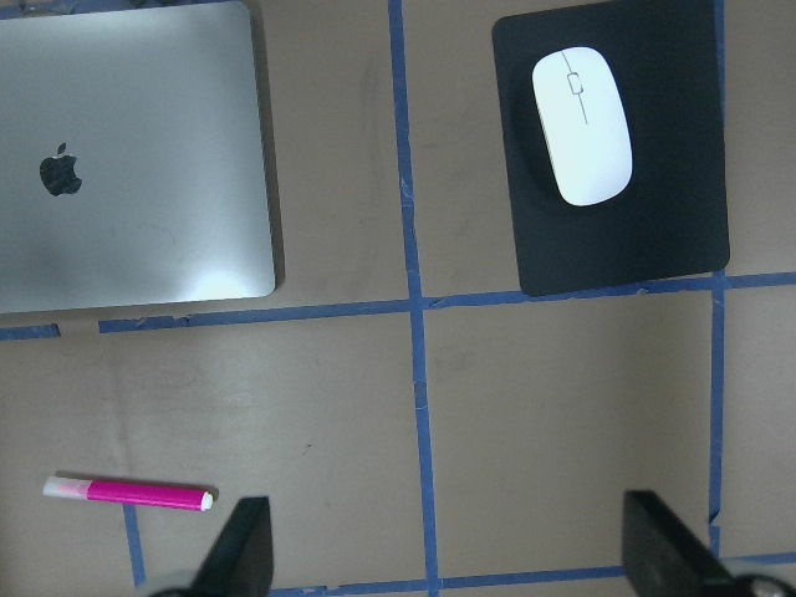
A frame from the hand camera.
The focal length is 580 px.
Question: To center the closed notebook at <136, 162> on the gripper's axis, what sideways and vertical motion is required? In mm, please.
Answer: 211 millimeters to the left, 135 millimeters up.

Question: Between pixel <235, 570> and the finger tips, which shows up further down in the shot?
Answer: Pixel <235, 570>.

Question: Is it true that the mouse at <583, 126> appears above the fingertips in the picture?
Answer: Yes.

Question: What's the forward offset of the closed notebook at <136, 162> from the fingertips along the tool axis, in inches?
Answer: 11.2 inches.

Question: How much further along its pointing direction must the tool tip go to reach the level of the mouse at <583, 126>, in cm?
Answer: 26.3 centimeters.

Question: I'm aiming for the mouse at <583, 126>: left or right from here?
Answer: Right.

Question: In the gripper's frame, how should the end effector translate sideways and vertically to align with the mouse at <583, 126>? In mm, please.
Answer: 117 millimeters to the right, 157 millimeters up.

